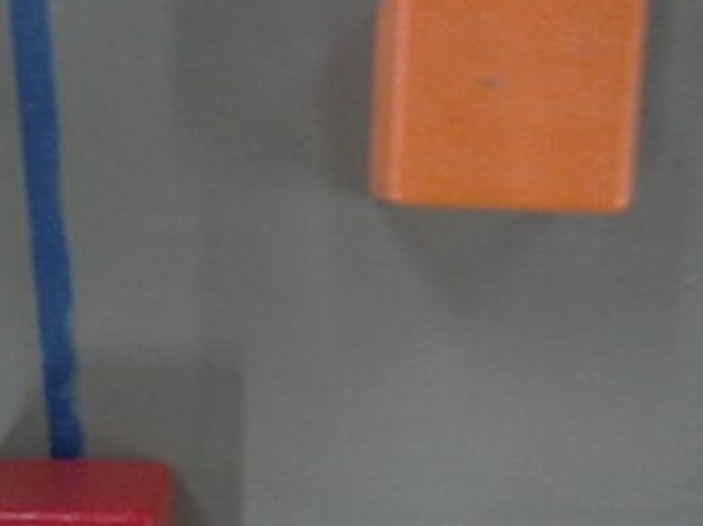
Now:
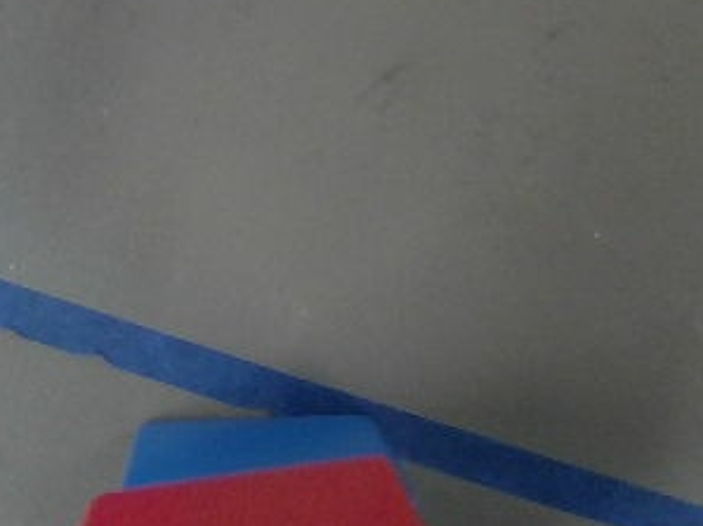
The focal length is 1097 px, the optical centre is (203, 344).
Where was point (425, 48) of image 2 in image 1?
out of view
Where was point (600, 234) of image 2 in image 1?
out of view
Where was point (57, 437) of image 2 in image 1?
out of view
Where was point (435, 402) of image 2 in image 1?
out of view
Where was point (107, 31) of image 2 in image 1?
out of view
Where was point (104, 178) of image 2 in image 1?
out of view
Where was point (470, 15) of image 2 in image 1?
out of view
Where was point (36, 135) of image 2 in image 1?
out of view
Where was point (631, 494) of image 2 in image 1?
out of view
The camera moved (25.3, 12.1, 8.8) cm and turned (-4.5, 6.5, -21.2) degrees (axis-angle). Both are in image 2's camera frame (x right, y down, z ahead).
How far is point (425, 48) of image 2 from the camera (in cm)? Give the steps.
Match in image 1: out of view, so can't triangulate
Estimated depth ≈ 20.8 cm
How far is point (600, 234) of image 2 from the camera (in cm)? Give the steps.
Match in image 1: out of view, so can't triangulate
Estimated depth ≈ 21.4 cm
